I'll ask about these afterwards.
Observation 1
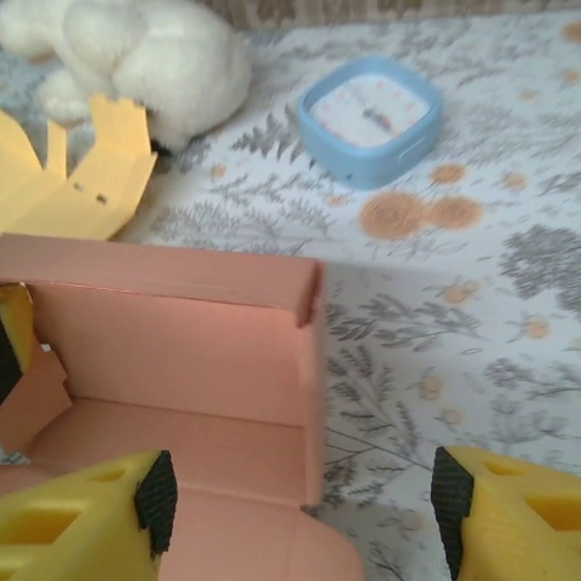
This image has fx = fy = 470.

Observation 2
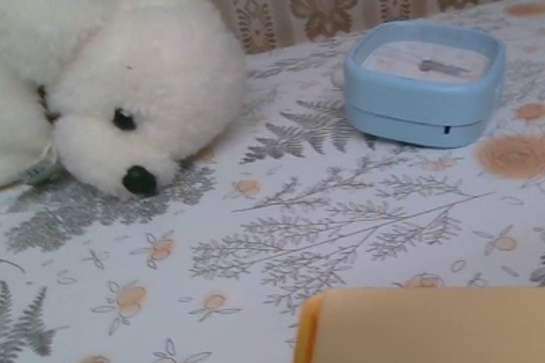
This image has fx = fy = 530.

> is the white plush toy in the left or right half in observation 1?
left
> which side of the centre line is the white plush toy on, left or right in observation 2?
left
